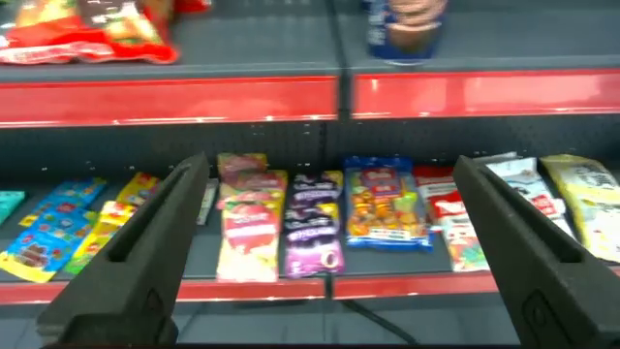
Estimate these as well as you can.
the surface at x=194, y=269 or the surface at x=532, y=63 nearer to camera -> The closer one is the surface at x=532, y=63.
Length of the straight line joining the surface at x=248, y=206 and the surface at x=565, y=75? -> I'd say 528 millimeters.
What is the range offset of the surface at x=213, y=234 behind the surface at x=565, y=75? -> Something like 366 millimeters.
Give me the range from the camera to the surface at x=248, y=206. -> I'd estimate 651 millimeters.
i need the depth for the surface at x=363, y=53 -> Depth: 317 millimeters.
